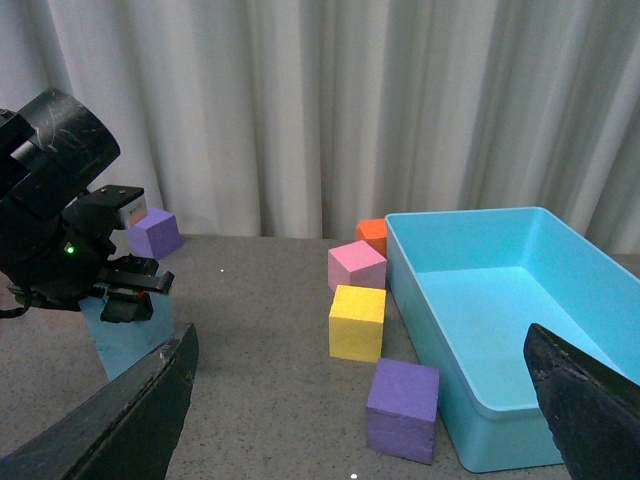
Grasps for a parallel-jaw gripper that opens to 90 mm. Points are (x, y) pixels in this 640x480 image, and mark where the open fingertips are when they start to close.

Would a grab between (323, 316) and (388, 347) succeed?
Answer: Yes

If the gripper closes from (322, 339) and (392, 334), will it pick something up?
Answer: Yes

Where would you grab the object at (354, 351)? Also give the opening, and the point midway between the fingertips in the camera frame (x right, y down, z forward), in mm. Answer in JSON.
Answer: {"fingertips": [[323, 326], [389, 327]], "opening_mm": 75, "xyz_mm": [41, 94, 454]}

